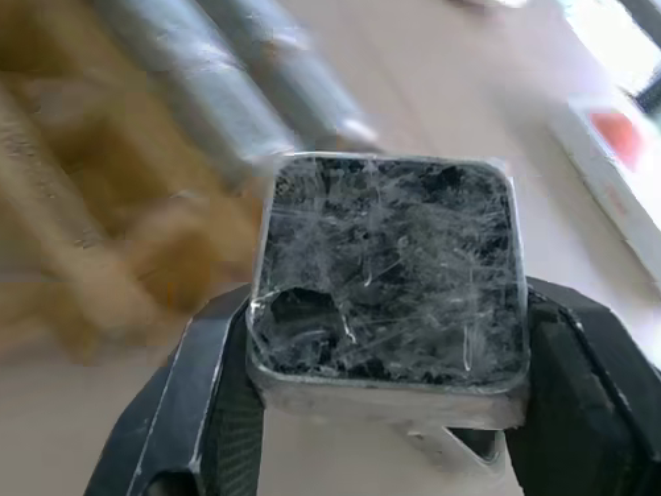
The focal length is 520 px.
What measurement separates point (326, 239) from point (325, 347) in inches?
0.72

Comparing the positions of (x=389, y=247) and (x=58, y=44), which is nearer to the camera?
(x=389, y=247)

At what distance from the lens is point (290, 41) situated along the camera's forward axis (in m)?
0.225

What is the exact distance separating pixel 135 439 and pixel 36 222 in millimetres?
96

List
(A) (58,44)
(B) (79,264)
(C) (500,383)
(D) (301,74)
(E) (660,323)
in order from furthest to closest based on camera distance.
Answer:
1. (E) (660,323)
2. (D) (301,74)
3. (A) (58,44)
4. (B) (79,264)
5. (C) (500,383)

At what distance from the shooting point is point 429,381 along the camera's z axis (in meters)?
0.073

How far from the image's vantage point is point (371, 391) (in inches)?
2.88

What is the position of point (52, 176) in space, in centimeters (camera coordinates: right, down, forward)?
(-7.6, -2.0, 14.2)

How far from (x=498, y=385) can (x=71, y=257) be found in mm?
108

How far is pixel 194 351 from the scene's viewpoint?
2.80 inches

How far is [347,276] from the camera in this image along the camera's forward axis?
0.266 feet

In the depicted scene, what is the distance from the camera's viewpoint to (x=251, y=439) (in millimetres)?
76

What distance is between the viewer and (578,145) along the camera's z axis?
0.386 metres

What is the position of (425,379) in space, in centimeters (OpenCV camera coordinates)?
(1.3, 1.9, 7.3)

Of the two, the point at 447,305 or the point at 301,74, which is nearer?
the point at 447,305

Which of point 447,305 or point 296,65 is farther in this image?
point 296,65

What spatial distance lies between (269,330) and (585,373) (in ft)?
0.141

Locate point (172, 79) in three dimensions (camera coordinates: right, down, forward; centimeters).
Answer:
(-5.5, -5.9, 18.3)

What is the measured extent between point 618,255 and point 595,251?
25mm

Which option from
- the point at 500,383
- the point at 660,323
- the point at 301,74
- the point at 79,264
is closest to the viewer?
the point at 500,383

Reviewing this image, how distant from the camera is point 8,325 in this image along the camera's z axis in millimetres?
139

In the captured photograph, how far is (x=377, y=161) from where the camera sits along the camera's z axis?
94 mm

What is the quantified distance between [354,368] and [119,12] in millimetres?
174
